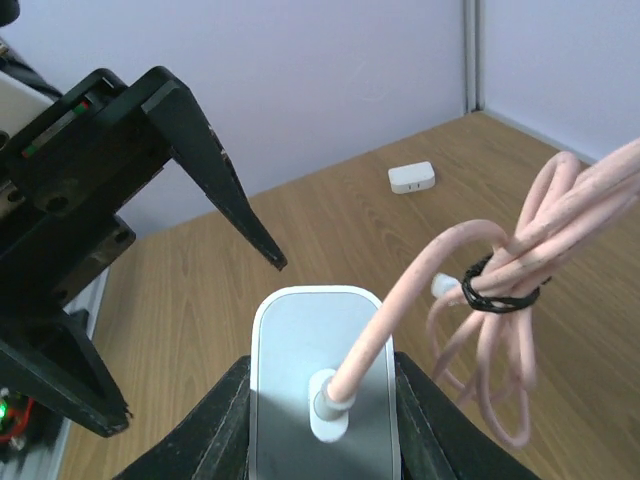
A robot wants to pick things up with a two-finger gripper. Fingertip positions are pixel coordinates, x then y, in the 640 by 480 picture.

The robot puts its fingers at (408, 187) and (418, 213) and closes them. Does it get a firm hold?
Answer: No

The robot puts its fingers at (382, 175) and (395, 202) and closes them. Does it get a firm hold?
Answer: No

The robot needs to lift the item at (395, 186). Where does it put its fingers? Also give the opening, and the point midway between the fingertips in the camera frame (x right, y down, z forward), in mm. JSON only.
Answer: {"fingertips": [[386, 179], [432, 189]], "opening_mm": 81, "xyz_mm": [131, -86, 588]}

